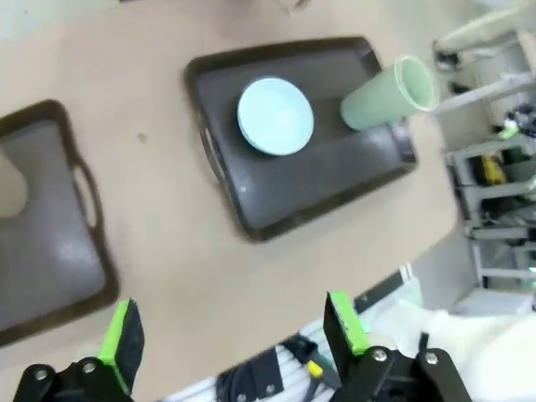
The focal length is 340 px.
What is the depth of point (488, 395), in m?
0.384
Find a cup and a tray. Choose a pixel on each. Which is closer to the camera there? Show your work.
Cup: at (391, 98), depth: about 44.7 cm
Tray: at (275, 194), depth: about 51.6 cm
Comparison: 44.7 < 51.6
Closer to the camera: cup
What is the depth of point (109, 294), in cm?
40.4
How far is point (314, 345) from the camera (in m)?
0.641
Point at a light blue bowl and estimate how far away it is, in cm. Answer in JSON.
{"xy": [275, 116], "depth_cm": 47.1}
